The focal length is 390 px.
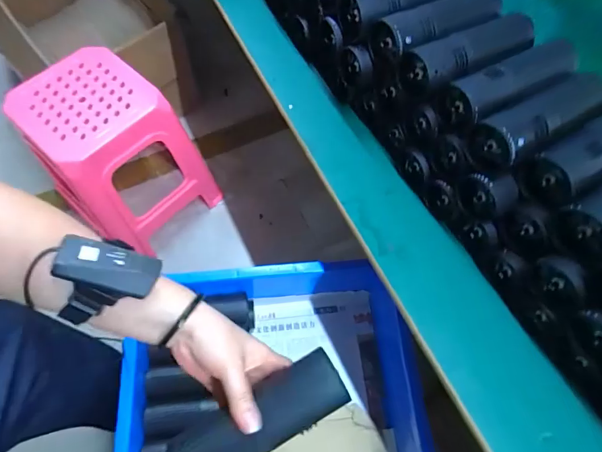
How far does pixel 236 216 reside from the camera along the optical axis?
137.9cm

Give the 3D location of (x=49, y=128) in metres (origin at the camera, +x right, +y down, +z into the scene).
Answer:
(-0.577, -0.224, 0.894)

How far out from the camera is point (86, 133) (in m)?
0.886

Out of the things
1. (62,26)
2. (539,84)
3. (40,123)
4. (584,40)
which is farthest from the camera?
(62,26)

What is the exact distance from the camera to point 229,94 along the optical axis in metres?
1.471

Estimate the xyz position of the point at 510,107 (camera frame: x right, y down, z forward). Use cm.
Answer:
(21.5, -12.2, 40.0)

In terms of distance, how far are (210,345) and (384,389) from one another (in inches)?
19.72

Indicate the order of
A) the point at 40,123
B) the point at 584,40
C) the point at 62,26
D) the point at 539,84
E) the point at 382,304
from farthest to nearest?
the point at 62,26 → the point at 584,40 → the point at 40,123 → the point at 382,304 → the point at 539,84

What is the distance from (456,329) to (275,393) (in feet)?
0.785

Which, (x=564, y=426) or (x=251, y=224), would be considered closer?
(x=564, y=426)

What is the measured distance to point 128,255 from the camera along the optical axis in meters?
0.301

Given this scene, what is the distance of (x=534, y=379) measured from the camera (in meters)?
0.428

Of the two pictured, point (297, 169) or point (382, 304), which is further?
point (297, 169)

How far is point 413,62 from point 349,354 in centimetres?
55.7

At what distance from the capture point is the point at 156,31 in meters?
1.181

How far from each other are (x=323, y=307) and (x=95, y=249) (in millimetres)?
565

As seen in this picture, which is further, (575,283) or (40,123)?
(40,123)

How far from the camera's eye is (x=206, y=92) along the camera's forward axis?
147.4 cm

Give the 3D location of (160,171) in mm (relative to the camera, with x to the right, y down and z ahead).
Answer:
(-525, -202, 1453)

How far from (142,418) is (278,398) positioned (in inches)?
15.30

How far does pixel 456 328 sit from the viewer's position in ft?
1.519

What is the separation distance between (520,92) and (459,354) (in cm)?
29.9

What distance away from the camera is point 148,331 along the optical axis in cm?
34.1
